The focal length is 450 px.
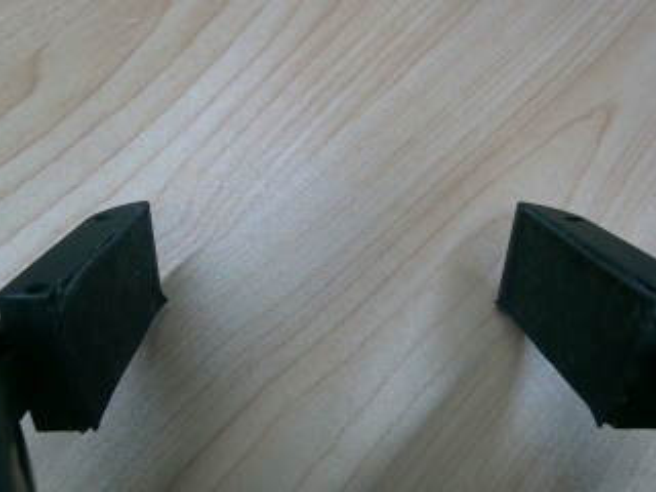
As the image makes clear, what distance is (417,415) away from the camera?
3.80 inches

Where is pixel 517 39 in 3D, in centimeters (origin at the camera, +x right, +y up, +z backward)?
(6.0, 6.5, -14.3)

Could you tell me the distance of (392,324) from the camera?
4.09 inches

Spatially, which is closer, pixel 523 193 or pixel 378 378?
pixel 378 378

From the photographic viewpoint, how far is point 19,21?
0.135 m

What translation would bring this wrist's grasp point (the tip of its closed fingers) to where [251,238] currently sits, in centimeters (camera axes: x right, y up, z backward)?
(-1.8, -0.3, -0.2)

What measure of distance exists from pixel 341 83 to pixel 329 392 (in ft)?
0.287

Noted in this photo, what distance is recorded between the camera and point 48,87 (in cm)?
12.5

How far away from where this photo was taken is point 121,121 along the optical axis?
0.122 metres

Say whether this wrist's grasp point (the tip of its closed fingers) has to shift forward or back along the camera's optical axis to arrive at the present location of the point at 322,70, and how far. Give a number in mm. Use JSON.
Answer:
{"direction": "forward", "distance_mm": 25}

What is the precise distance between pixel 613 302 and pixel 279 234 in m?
0.070

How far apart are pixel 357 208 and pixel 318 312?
0.030 metres

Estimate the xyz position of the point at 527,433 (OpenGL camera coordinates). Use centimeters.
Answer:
(4.2, -4.0, -9.6)

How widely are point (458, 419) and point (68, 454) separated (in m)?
0.082

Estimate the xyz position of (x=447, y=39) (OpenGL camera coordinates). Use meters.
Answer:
(0.037, 0.065, -0.141)

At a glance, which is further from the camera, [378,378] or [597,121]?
[597,121]

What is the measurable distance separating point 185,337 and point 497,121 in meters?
0.103

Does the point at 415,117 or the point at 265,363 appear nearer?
the point at 265,363

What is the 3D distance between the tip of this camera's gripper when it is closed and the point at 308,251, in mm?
7

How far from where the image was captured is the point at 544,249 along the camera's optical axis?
86mm

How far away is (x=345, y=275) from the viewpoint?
10.8 cm

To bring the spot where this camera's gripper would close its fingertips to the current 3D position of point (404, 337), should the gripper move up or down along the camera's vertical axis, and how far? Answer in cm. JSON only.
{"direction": "down", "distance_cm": 2.5}

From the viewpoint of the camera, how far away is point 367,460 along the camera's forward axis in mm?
92

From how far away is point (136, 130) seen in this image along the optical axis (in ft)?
0.397
